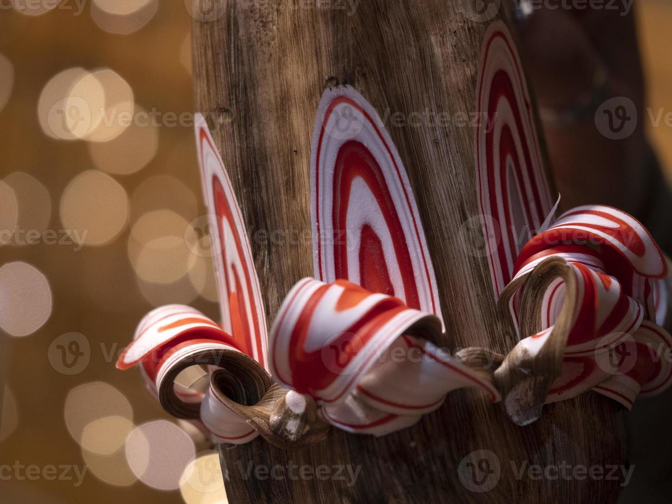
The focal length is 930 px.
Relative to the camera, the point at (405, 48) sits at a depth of 0.231 m.
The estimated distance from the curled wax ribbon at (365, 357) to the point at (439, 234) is 0.046 m.
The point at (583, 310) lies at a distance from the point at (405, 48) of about 0.078 m.
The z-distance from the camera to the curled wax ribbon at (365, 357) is 0.194 m.
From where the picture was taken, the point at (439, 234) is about 0.227 m away.
